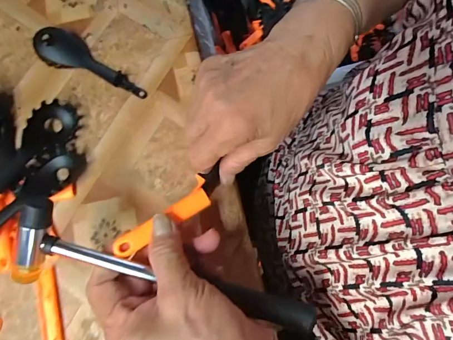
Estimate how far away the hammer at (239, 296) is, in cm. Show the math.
Opposite edges: (19, 242), (314, 310)
Physical size across the line of sight ≈ 20.7 cm
Size in the image = √((314 − 19)² + (310 − 242)²) = 303 px
Focal length ≈ 330 px
Depth = focal length × physical size / size in the image = 330 × 20.7 / 303 = 22.5 cm
